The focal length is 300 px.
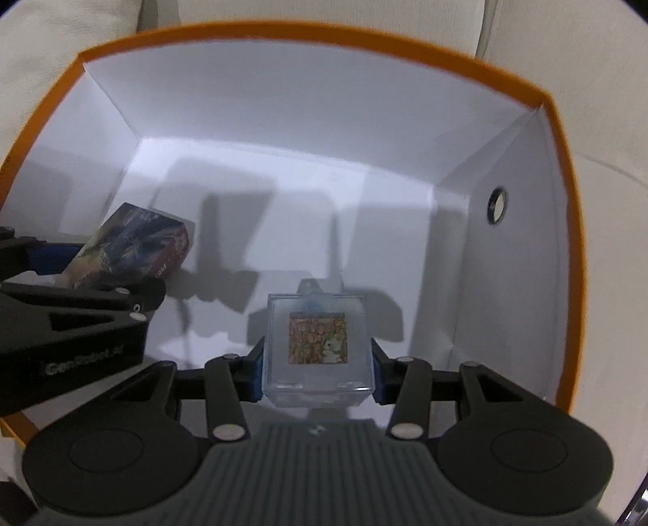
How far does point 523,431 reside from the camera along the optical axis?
0.050 metres

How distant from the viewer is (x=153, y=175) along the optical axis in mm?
213

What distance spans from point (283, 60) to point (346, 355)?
143 mm

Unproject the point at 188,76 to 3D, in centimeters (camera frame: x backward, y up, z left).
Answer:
(-14.0, 12.2, 8.2)

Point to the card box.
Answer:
(135, 249)

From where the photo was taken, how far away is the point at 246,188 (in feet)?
0.678

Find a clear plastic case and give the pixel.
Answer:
[318, 347]

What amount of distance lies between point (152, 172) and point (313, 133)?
0.141m

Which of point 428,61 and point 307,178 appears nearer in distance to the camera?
point 428,61

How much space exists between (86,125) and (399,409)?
0.270 metres

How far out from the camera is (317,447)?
5.2 cm

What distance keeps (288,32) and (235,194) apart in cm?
12.3

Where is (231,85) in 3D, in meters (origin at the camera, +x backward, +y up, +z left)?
(-0.147, 0.113, 0.055)

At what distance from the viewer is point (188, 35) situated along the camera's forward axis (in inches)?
4.28

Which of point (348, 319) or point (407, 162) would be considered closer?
point (348, 319)

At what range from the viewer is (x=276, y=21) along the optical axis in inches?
3.97

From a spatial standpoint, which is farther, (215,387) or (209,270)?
(209,270)

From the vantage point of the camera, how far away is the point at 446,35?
19.9 cm

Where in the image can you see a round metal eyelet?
[497,205]

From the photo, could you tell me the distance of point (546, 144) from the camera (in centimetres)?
10.0
